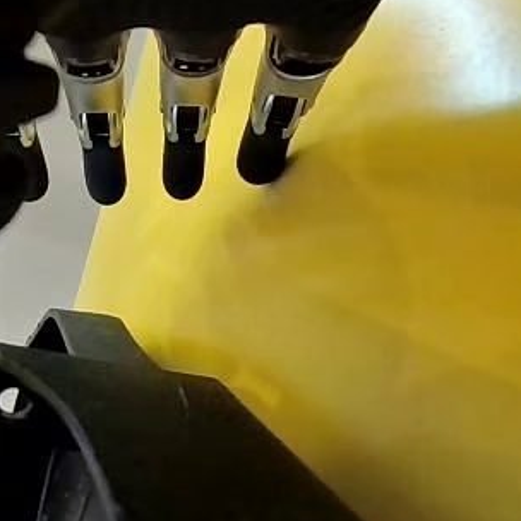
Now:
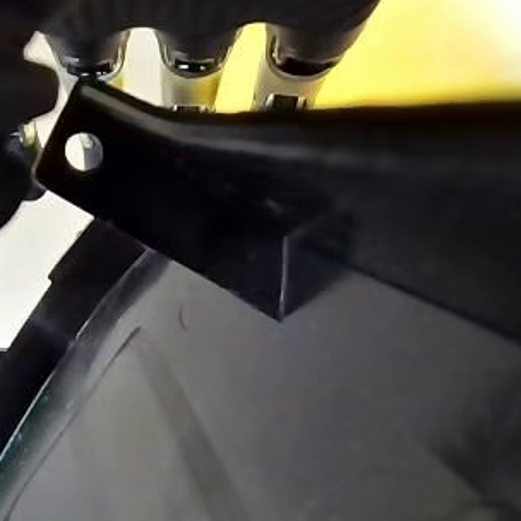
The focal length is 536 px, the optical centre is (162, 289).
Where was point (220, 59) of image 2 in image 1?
on the gripper
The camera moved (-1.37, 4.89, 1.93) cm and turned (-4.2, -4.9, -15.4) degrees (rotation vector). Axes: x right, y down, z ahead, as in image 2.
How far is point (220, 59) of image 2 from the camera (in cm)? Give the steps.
Same point in image 1: it moves with the camera, so can't triangulate
Depth ≈ 11.4 cm
